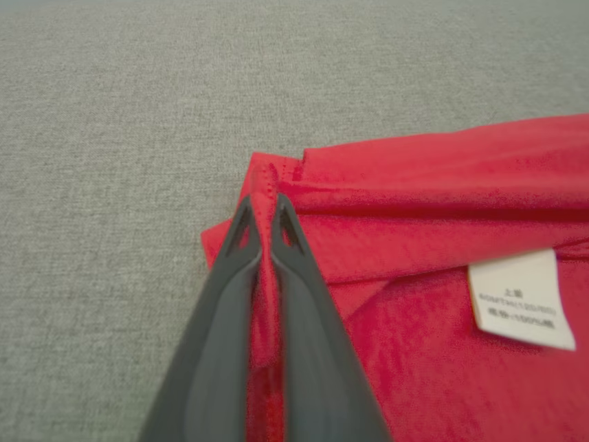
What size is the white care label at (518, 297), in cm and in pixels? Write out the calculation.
Real size ≈ 2.7 cm
Edge pixels: (510, 256), (527, 341)
Apparent size = √((527 − 510)² + (341 − 256)²) = 87 px
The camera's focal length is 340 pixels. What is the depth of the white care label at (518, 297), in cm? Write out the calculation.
Depth = focal length × real size ÷ apparent size = 340 × 2.7 ÷ 87 = 10.6 cm
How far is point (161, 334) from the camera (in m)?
0.10
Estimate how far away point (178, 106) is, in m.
0.17
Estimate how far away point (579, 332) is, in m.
0.10
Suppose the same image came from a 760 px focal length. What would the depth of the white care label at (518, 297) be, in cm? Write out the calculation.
Depth = focal length × real size ÷ apparent size = 760 × 2.7 ÷ 87 = 23.6 cm
